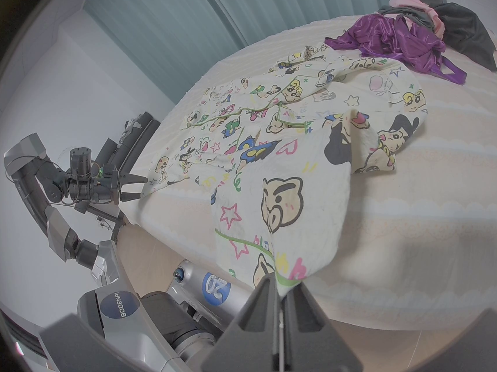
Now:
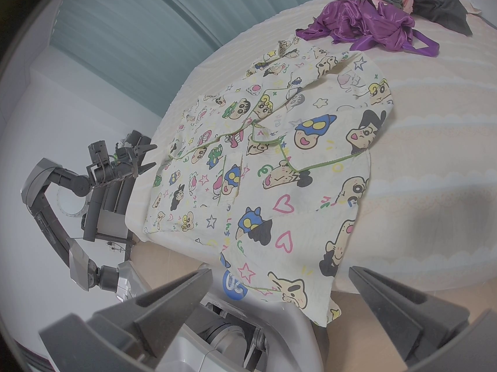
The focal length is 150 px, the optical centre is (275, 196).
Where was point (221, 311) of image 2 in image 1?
[195, 313]
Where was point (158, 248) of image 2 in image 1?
[145, 234]
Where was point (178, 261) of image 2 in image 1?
[163, 251]
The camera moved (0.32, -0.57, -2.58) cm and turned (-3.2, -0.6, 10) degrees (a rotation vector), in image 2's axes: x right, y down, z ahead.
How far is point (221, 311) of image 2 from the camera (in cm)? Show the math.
Same point in image 1: (195, 313)
Lens distortion: too large to triangulate
Depth by eye ≈ 39.7 cm
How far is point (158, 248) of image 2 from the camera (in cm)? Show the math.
Same point in image 1: (145, 234)
Lens distortion: too large to triangulate
Depth by eye ≈ 117.4 cm
